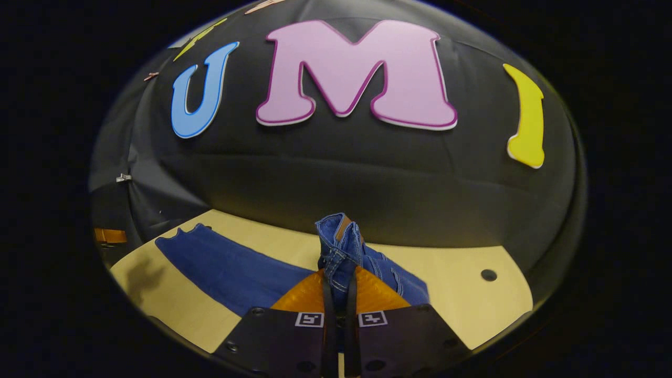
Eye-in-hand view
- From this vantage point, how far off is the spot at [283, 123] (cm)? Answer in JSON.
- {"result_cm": 29.2}
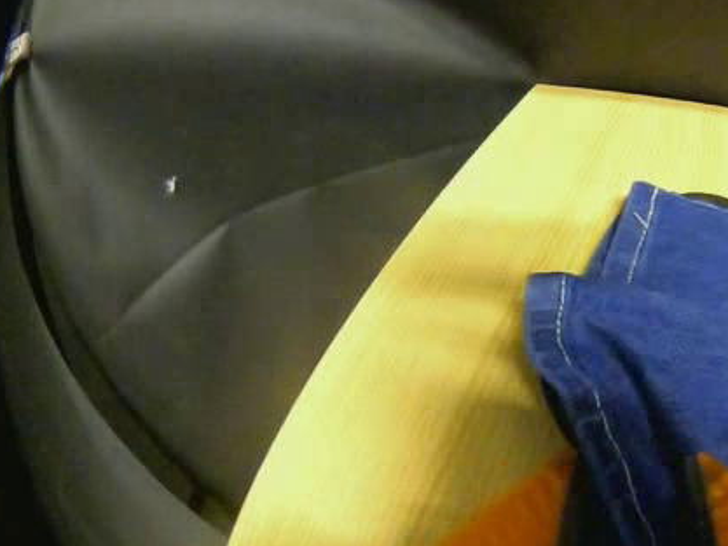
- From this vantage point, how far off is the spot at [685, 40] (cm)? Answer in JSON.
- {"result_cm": 23.7}
